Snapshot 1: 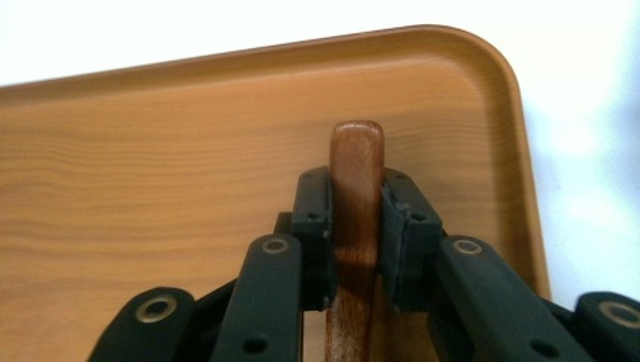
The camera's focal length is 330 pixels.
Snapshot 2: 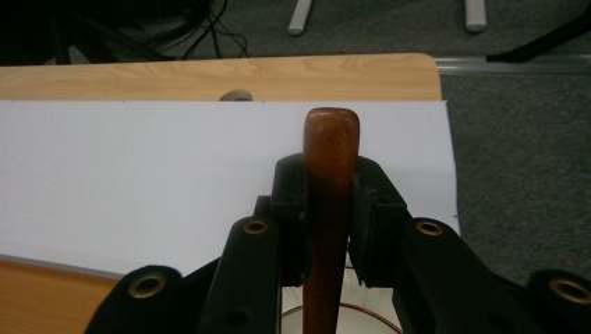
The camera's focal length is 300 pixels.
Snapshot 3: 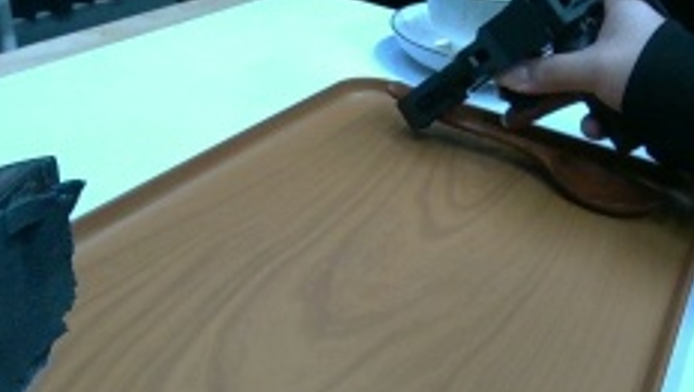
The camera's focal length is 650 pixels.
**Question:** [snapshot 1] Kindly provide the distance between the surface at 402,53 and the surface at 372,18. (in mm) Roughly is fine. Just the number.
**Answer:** 33

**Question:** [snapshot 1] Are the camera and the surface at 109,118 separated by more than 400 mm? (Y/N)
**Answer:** N.

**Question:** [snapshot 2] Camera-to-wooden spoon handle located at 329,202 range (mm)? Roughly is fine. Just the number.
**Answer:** 90

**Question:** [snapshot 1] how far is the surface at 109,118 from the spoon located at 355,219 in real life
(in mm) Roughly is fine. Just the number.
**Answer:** 164

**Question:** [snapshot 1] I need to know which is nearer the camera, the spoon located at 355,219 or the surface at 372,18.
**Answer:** spoon located at 355,219

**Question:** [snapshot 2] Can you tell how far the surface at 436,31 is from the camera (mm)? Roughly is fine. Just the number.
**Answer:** 1309

